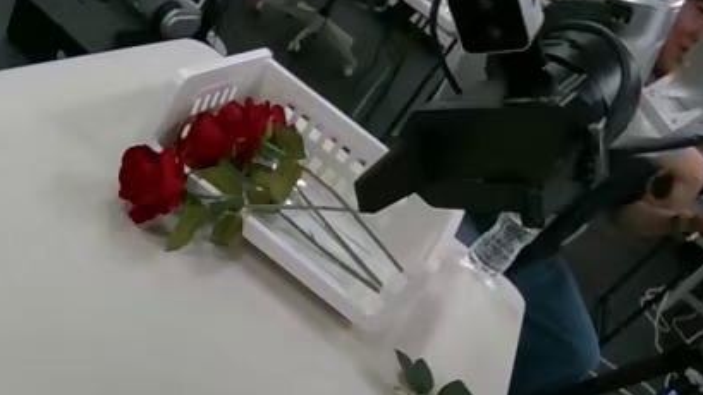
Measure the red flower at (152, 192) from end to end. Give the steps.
Actual span ≈ 7.2 cm
Edge pixels: (152, 148), (152, 218)
Apparent span = 218 − 148 = 70 px
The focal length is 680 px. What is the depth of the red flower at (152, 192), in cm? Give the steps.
Distance = focal length × actual span / apparent span = 680 × 7.2 / 70 = 69.9 cm
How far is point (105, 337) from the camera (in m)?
0.588
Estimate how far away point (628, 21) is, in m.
0.448
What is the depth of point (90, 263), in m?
0.642
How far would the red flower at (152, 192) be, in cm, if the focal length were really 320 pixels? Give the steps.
Distance = focal length × actual span / apparent span = 320 × 7.2 / 70 = 32.9 cm
